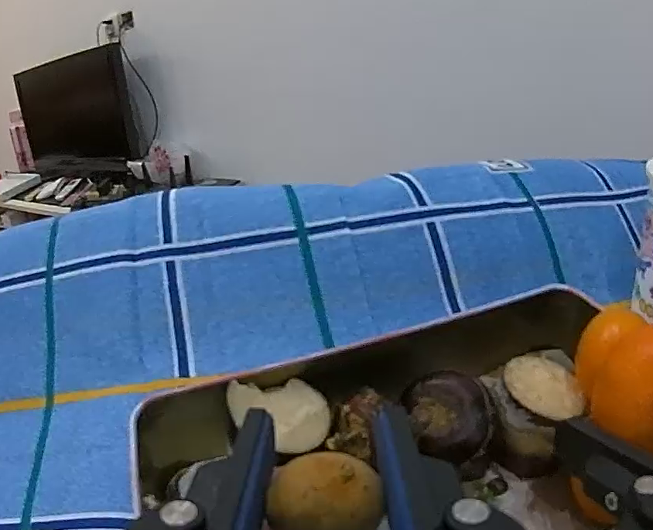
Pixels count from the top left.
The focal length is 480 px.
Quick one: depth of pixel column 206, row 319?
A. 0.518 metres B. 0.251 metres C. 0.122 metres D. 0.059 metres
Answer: B.
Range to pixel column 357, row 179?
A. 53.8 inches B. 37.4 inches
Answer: A.
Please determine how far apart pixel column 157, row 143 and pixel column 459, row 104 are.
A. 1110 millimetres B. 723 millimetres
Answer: A.
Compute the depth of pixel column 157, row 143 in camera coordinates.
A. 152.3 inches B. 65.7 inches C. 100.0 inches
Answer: B.
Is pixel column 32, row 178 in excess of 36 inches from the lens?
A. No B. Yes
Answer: B.
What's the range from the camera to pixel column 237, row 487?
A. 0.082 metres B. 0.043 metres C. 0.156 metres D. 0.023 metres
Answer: A.
